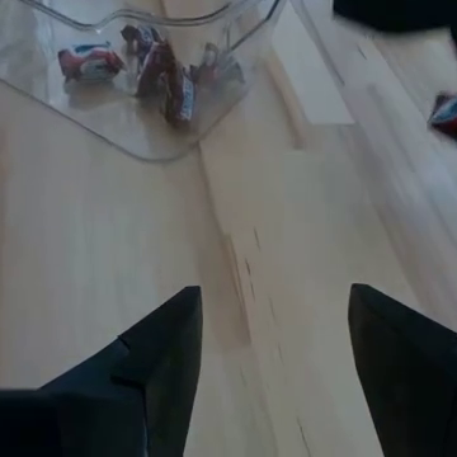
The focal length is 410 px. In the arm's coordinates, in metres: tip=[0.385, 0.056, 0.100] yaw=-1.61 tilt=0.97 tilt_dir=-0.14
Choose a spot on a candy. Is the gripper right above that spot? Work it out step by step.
Candy: pixel (92, 64)
Spot straight below the gripper: (216, 398)
Error right in the image ≈ -0.096 m
Error up in the image ≈ 0.216 m
Image right, in the arm's axes = (cos(yaw), sin(yaw)) = (cos(-1.61), sin(-1.61)) = (-0.039, -0.999)
Image up, in the arm's axes = (-sin(yaw), cos(yaw)) = (0.999, -0.039)
Move = error right · image right + error up · image up = -0.096 · (-0.039, -0.999) + 0.216 · (0.999, -0.039) = (0.220, 0.087) m
New position = tip + move = (0.385, 0.056) + (0.220, 0.087) = (0.605, 0.143) m
Distance to move = √(0.220² + 0.087²) = 0.237 m
Lined up (within 0.02 m)? 0.237 ≥ 0.02, so no
